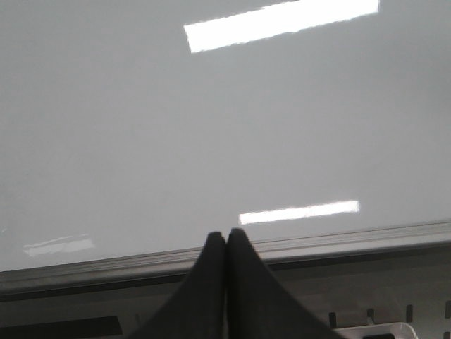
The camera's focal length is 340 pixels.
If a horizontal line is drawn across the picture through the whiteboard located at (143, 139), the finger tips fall below it.
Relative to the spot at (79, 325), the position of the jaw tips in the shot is higher.
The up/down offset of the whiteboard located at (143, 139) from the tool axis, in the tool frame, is 2.8cm down.
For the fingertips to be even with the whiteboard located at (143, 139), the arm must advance 23.1cm.
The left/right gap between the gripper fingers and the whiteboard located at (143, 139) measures 8.2cm left.
